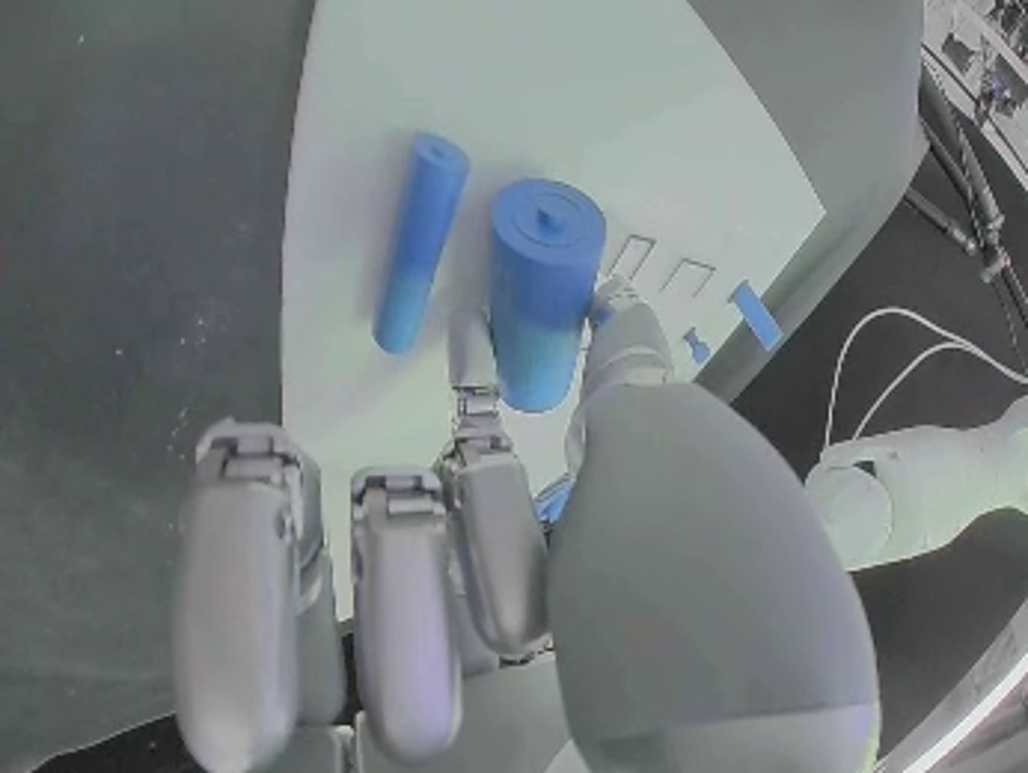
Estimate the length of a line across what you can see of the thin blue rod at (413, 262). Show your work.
True size ≈ 5.0 cm
Edge pixels: (391, 353), (445, 139)
Size in pixels = √((445 − 391)² + (353 − 139)²) = 221 px
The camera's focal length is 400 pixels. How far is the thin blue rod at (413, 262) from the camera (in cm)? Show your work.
Depth = focal length × true size / size in pixels = 400 × 5.0 / 221 = 9.0 cm
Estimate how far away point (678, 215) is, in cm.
17.2
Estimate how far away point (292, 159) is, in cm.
7.0
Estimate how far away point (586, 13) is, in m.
0.08
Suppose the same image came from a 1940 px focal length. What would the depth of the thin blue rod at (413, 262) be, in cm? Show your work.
Depth = focal length × true size / size in pixels = 1940 × 5.0 / 221 = 43.9 cm
